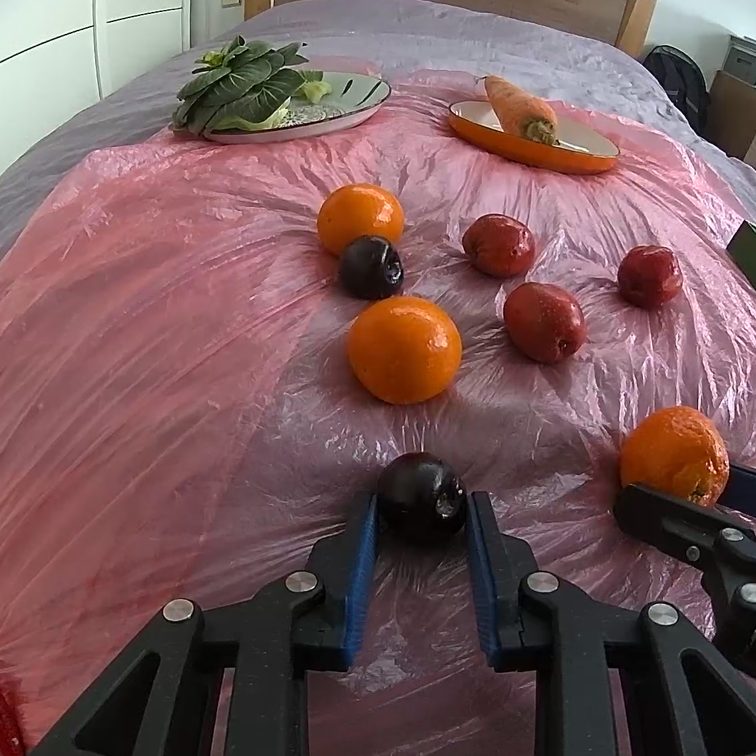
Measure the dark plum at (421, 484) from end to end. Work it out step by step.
Physical span ≈ 2.5 cm
Edge pixels: (421, 452), (421, 543)
Apparent span = 543 - 452 = 91 px
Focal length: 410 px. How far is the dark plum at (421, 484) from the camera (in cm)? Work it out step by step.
Distance from the camera = focal length · physical span / apparent span = 410 · 2.5 / 91 = 11.3 cm
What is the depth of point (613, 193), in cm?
25.4
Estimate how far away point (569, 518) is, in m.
0.119
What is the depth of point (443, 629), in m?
0.093
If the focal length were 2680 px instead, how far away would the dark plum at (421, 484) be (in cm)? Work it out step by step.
Distance from the camera = focal length · physical span / apparent span = 2680 · 2.5 / 91 = 73.6 cm
